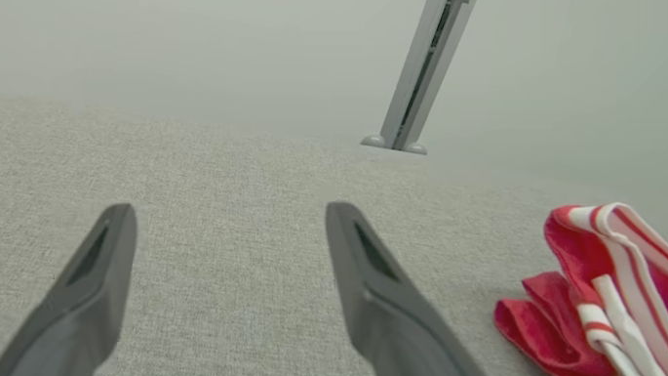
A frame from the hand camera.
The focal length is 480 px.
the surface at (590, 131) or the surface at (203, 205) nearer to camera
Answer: surface at (203, 205)
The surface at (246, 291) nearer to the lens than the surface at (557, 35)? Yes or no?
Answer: Yes
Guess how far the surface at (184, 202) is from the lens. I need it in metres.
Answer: 0.303
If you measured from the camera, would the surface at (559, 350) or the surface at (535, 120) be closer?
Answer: surface at (559, 350)
